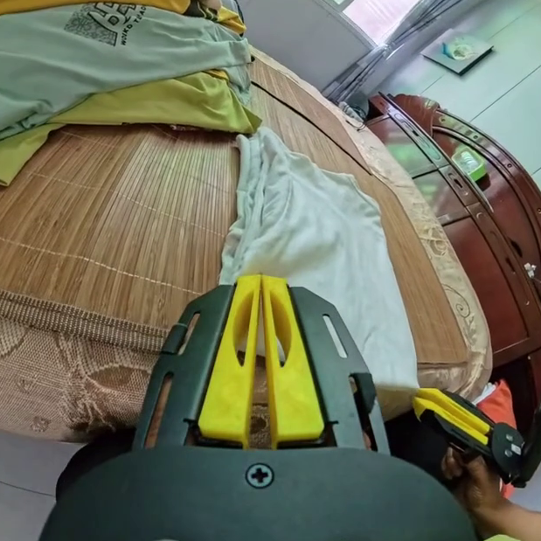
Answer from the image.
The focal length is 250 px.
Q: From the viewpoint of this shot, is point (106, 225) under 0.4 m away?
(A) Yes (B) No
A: A
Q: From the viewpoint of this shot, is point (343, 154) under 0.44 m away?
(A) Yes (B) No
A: B
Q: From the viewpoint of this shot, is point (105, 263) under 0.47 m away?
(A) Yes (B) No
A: A
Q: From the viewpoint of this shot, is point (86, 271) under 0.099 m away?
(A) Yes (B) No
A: B
